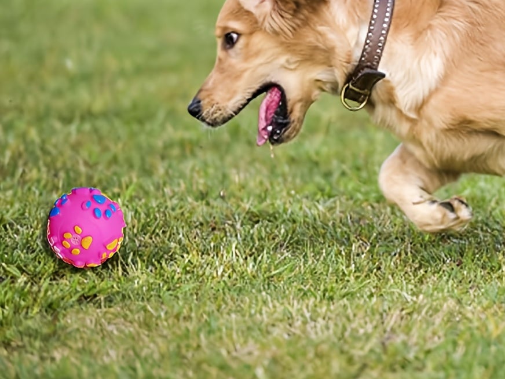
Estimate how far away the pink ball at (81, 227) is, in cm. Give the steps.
Edges: (85, 187), (85, 267)
Real size ~ 29.7 cm
Size in the image = 267 - 187 = 80 px
Focal length ~ 2530 px
Distance from the camera = focal length * real size / size in the image = 2530 * 29.7 / 80 = 939.3 cm
